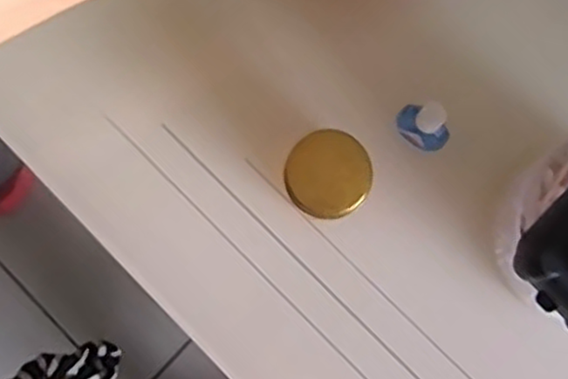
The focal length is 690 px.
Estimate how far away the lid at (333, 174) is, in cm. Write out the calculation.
Edge pixels: (328, 128), (328, 220)
Actual size ≈ 4.4 cm
Size in the image = 220 - 128 = 92 px
Distance from the camera = focal length · actual size / size in the image = 690 · 4.4 / 92 = 33.0 cm
